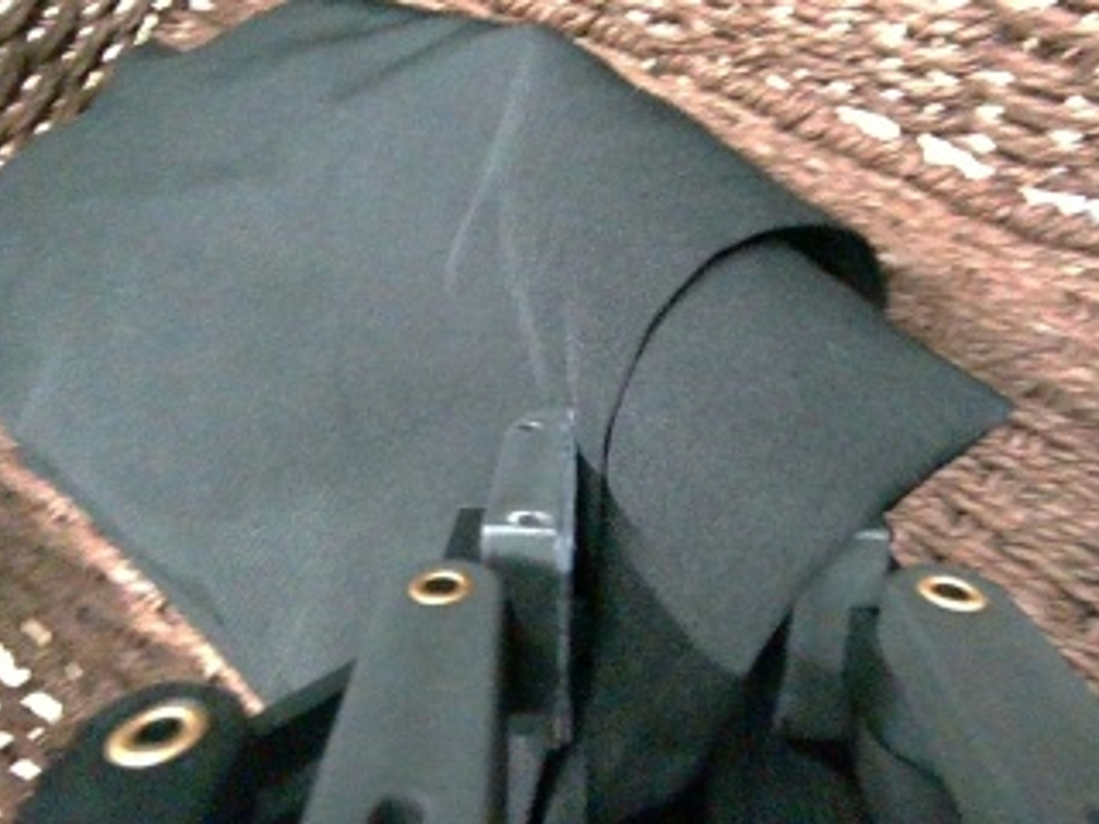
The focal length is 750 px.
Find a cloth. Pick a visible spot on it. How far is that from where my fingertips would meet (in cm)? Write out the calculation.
Where the fingertips would meet: pixel (634, 455), depth ≈ 11.2 cm
Cloth: pixel (372, 235), depth ≈ 14.8 cm
Ahead = object depth - fingertip depth = 14.8 - 11.2 = 3.6 cm
Right of the fingertips ≈ -4.9 cm
Down from the fingertips ≈ -4.2 cm
Straight-line distance = √(ahead² + right² + down²) = √(3.6² + (-4.9)² + (-4.2)²) = 7.4 cm
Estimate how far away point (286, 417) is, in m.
0.133
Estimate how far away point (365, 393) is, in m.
0.127
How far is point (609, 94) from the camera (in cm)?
13.6
